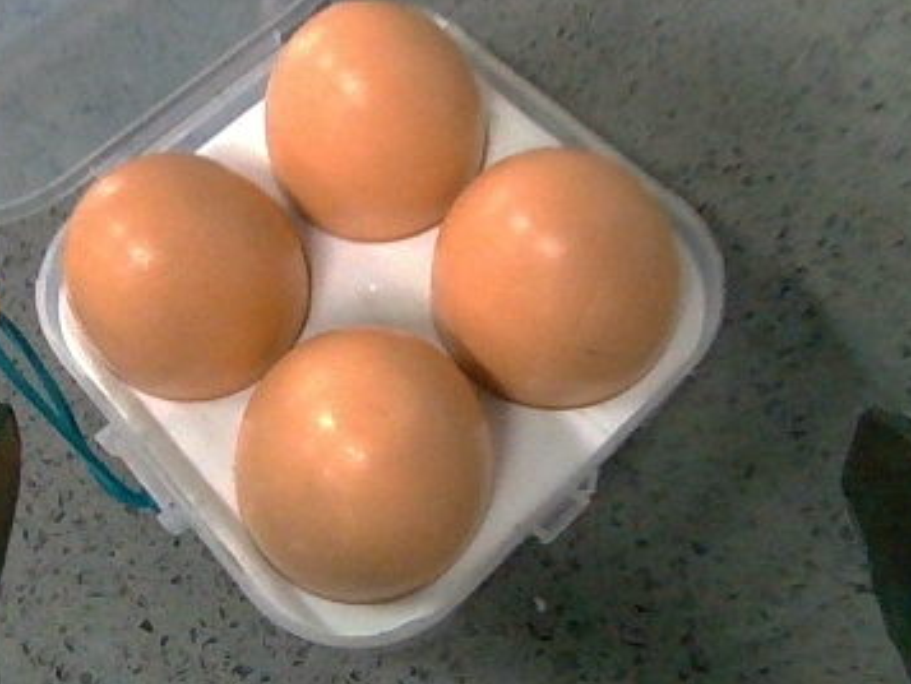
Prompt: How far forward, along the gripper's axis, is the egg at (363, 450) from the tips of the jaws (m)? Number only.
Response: 0.034

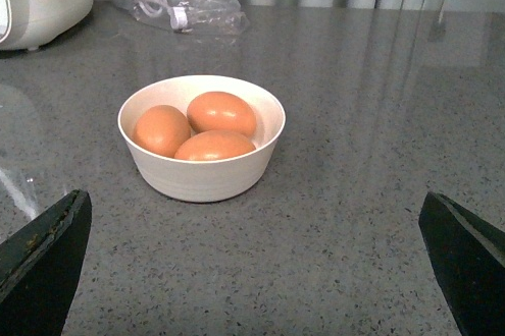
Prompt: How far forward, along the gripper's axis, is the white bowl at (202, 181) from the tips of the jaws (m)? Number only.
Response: 0.124

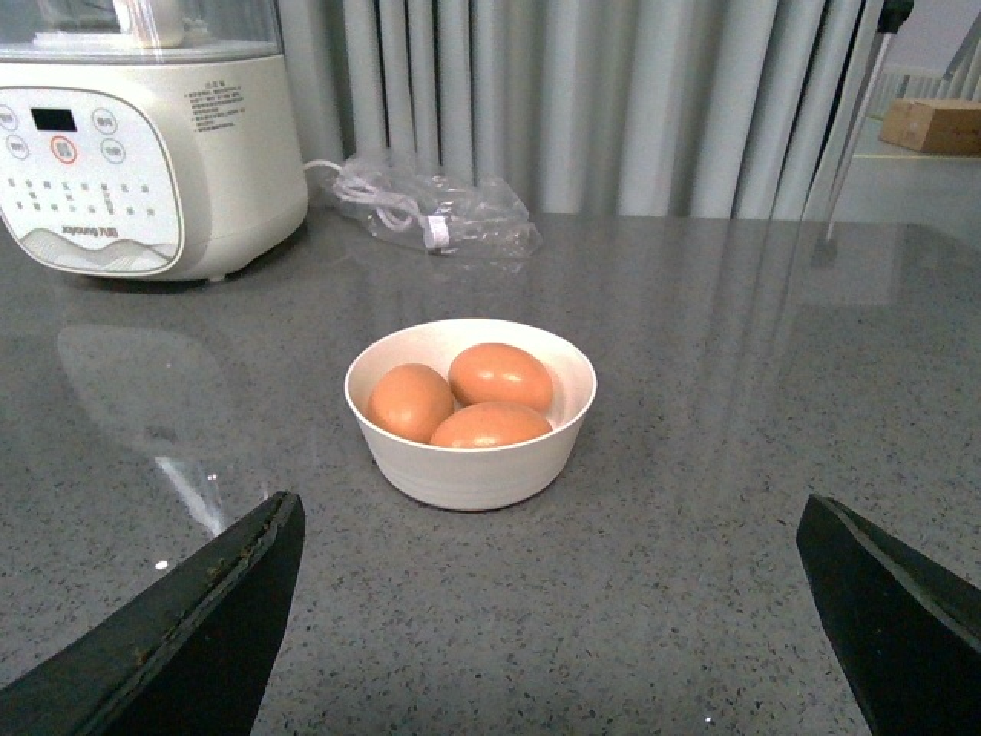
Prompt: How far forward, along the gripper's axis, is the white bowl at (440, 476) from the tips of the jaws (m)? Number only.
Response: 0.125

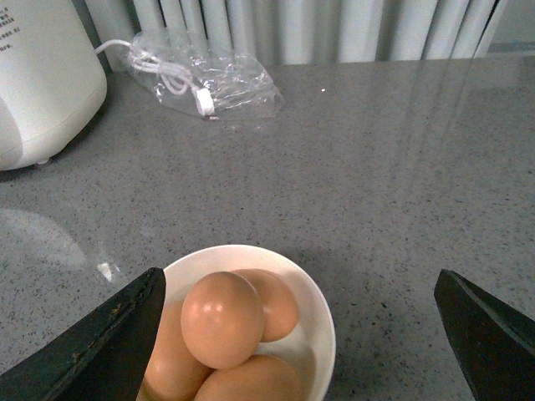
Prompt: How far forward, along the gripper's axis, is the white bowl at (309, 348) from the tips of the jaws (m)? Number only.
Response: 0.052

